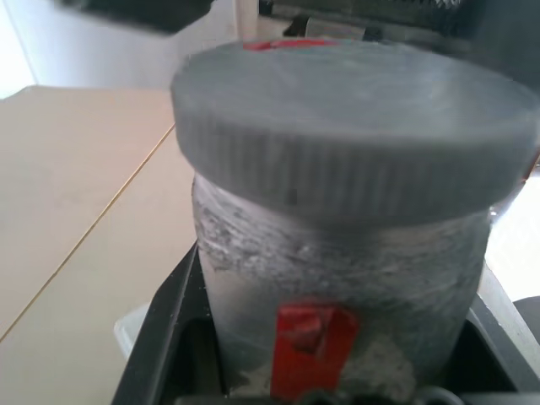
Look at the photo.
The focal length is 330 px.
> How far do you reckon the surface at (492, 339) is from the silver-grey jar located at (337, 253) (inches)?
roughly 1.4 in
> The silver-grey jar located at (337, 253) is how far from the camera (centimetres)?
Looks like 5.4 cm.
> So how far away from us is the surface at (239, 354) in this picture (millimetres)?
60 mm or so.
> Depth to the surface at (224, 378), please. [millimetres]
Around 63 mm.
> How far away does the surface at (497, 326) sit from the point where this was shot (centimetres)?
I'd estimate 6.4 cm.
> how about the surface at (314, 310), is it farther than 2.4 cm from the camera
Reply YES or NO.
YES
